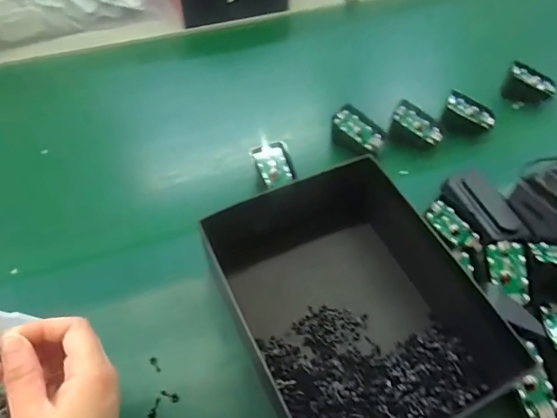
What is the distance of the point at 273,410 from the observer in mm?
370

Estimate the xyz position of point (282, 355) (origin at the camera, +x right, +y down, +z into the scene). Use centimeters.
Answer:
(0.3, 13.2, 39.4)

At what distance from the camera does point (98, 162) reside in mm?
580

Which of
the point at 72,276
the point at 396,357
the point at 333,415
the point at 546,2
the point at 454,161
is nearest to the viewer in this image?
the point at 333,415

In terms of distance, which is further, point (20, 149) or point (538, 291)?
point (20, 149)

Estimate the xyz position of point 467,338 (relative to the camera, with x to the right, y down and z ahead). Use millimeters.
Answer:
(170, 117, 391)

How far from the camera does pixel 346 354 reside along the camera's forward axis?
398 millimetres

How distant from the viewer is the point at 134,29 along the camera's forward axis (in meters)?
0.707

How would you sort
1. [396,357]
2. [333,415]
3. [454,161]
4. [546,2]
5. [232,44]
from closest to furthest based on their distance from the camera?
[333,415]
[396,357]
[454,161]
[232,44]
[546,2]

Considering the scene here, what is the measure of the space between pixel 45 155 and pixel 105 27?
0.251 m

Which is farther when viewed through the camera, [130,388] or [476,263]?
[476,263]

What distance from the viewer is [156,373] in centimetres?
39.3

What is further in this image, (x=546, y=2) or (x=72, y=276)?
(x=546, y=2)

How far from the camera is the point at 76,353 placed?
272mm

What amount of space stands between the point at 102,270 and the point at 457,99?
472 mm

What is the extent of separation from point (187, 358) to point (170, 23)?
1.787 feet

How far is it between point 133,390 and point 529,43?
878mm

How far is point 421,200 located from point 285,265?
180mm

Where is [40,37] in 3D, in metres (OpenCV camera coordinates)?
(-0.349, -0.251, 0.659)

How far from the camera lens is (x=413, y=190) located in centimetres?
51.8

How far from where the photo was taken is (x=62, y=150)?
56.8 centimetres

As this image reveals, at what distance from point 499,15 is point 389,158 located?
472 millimetres

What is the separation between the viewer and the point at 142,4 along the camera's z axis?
697mm
